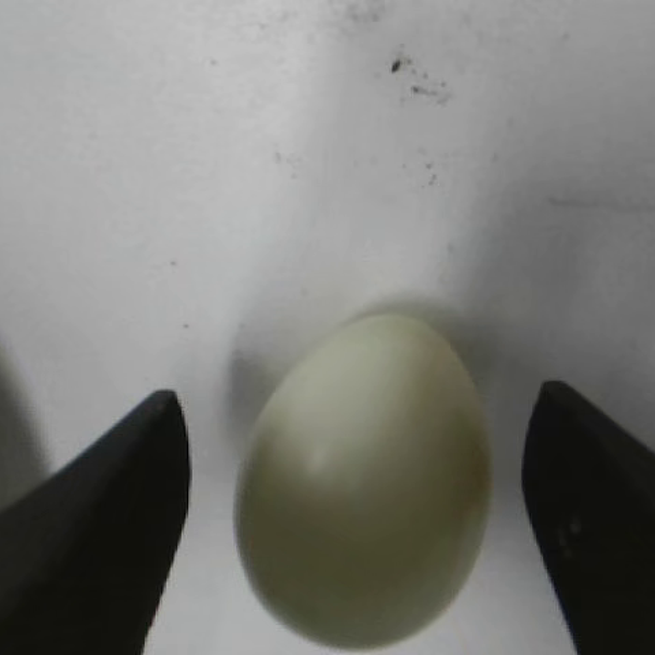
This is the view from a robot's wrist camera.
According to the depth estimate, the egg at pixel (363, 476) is eleven centimetres from the camera.
